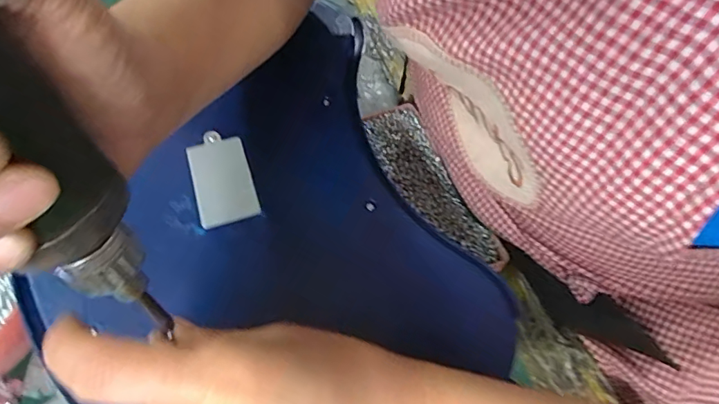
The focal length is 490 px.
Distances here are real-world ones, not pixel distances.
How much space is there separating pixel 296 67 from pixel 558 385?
0.274 metres

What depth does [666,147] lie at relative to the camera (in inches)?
6.38

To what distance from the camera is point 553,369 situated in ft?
1.022

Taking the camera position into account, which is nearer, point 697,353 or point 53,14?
point 53,14

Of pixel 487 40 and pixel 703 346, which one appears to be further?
pixel 703 346

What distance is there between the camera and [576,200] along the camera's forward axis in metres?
0.207

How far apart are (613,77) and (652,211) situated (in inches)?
2.06

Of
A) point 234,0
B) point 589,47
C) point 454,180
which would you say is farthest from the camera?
point 454,180

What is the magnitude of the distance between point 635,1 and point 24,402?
369 mm

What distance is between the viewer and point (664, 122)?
16.0 cm

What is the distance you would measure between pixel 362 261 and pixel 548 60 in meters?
0.144

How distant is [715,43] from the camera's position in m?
0.140

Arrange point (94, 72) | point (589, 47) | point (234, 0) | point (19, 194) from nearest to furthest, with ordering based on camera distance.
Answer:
point (19, 194), point (94, 72), point (589, 47), point (234, 0)

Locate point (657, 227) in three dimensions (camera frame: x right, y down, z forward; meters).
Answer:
(0.112, 0.010, 0.183)

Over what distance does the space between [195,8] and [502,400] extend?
20.6 cm

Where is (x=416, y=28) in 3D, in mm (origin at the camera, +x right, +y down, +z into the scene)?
(28, -85, 239)

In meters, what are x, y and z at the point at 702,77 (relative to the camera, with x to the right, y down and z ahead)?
(0.102, -0.037, 0.146)

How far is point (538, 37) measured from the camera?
0.596ft

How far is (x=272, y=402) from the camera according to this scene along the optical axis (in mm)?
144

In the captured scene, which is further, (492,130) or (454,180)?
(454,180)

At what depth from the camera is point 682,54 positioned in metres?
0.148

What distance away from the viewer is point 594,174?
0.191 metres

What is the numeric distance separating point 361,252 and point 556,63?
14.4cm
